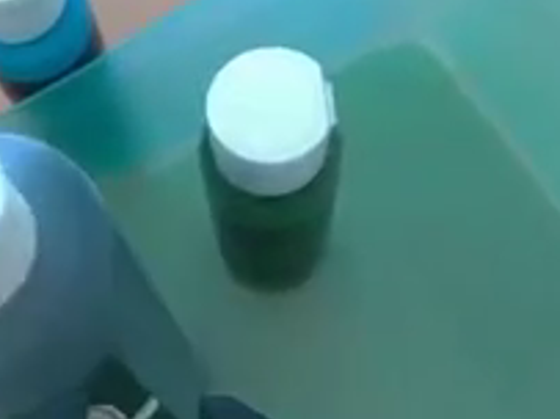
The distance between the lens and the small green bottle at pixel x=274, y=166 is 19.7 cm.
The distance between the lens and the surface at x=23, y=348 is 13.5 cm.
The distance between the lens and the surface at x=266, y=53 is 20.0 cm.
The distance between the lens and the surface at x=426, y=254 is 29.1 cm.
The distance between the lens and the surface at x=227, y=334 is 28.2 cm.
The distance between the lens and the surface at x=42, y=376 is 14.2 cm.
